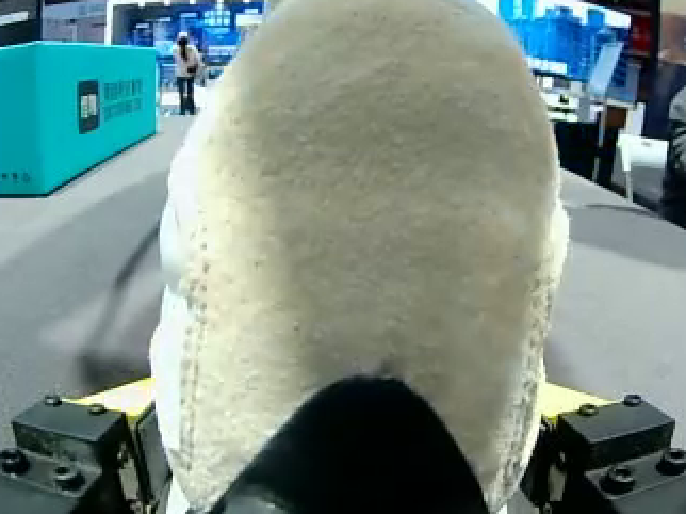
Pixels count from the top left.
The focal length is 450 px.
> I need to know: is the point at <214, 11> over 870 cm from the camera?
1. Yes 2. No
2. No
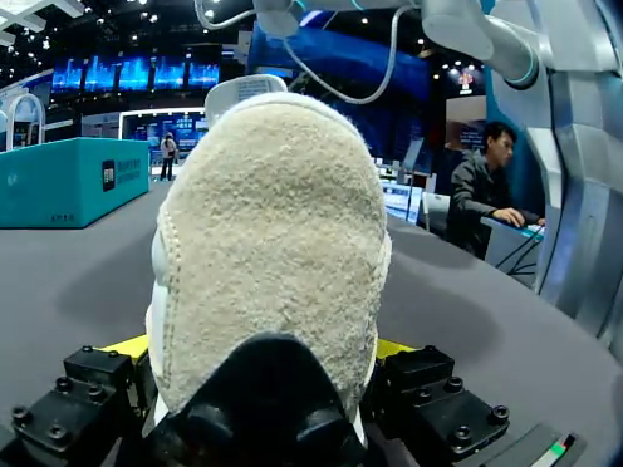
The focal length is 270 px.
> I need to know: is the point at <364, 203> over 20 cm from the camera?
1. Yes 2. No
2. No
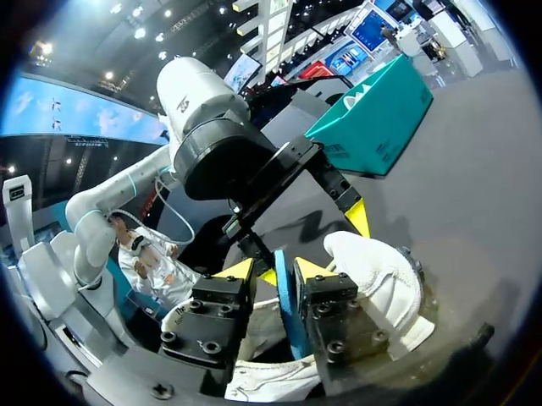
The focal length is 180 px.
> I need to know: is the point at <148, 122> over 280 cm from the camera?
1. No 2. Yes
2. Yes
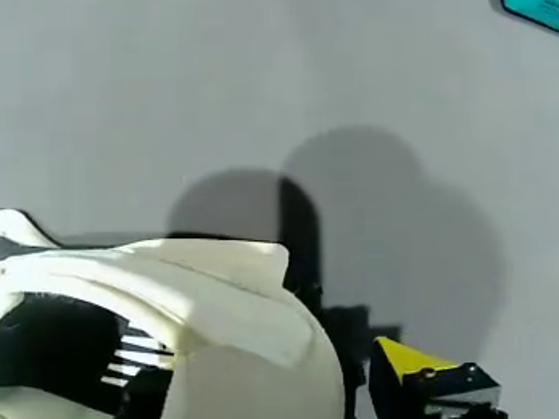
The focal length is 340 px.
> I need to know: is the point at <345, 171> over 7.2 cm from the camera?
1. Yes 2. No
1. Yes
